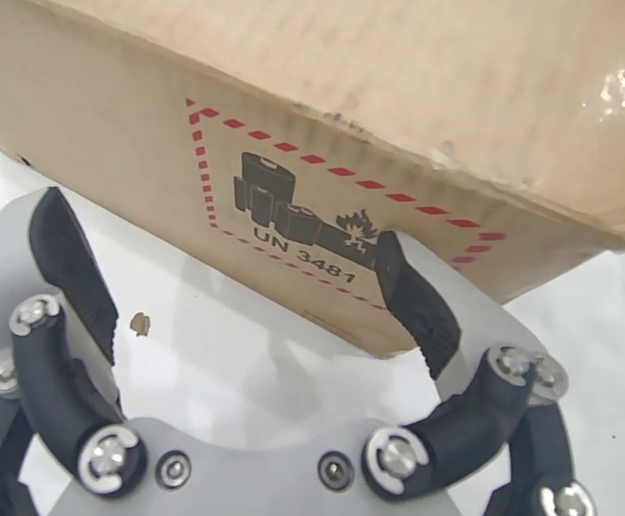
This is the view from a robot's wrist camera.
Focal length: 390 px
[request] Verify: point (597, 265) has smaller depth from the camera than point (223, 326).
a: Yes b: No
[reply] b
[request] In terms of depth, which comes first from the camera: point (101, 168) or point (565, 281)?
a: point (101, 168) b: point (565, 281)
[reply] a
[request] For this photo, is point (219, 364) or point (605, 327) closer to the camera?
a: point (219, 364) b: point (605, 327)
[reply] a
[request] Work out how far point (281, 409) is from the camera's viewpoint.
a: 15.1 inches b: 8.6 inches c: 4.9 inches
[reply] b
